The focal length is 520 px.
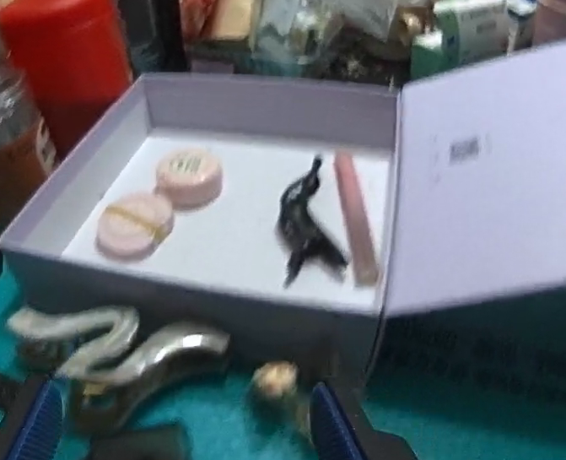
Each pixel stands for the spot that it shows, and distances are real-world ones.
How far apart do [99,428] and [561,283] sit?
231 mm

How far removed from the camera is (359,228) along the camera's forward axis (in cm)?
34.5

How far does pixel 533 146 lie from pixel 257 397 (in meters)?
0.204

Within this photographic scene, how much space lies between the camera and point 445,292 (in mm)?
223

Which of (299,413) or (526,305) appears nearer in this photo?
(299,413)

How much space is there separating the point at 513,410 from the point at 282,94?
0.293 m

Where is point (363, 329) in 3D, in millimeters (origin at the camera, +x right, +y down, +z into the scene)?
(40, 47, 244)

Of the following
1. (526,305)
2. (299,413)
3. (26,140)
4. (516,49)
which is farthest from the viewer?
(516,49)

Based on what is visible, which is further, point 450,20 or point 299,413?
point 450,20

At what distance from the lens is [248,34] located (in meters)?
0.472

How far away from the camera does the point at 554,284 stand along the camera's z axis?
19.7 centimetres

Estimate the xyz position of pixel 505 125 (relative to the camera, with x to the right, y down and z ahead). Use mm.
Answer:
(137, -63, 291)

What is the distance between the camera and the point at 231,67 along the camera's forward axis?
509 millimetres

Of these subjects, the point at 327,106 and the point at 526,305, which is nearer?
the point at 526,305

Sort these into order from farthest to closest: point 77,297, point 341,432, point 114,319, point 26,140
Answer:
point 26,140 → point 77,297 → point 114,319 → point 341,432

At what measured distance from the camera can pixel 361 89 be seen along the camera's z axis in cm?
40.0

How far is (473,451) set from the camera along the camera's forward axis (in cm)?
23.7

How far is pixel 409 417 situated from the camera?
0.255 m

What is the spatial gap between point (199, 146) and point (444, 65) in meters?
0.241

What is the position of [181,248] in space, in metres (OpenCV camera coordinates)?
(-0.069, 0.013, 0.348)

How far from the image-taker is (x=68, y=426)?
24.9cm

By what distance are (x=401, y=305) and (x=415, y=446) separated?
0.076 m

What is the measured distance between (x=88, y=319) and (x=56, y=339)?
0.022 meters
